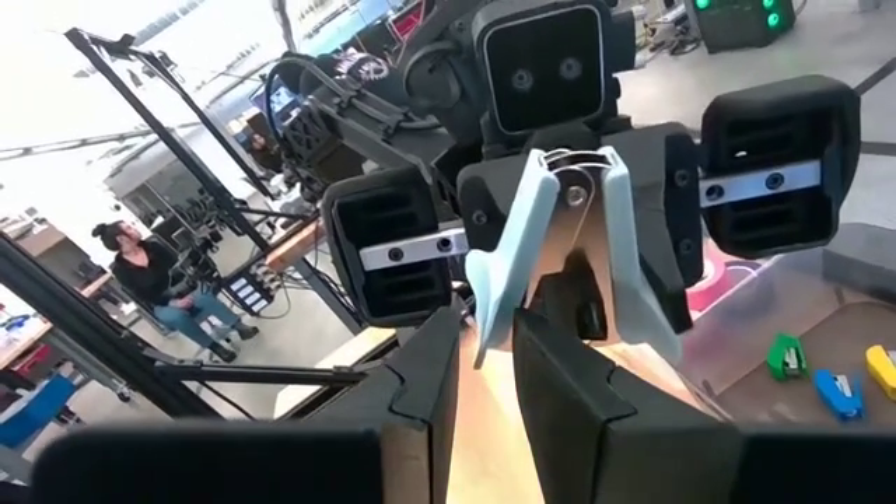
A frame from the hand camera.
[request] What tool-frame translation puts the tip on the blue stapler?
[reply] 0.285 metres right, then 0.162 metres down, then 0.187 metres forward
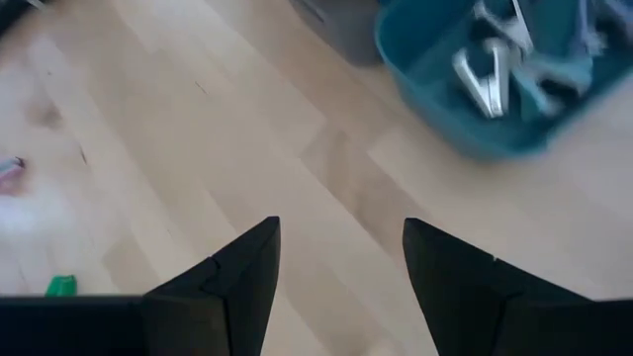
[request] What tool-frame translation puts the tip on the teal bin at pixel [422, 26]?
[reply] 0.079 metres right, then 0.079 metres up, then 0.196 metres forward
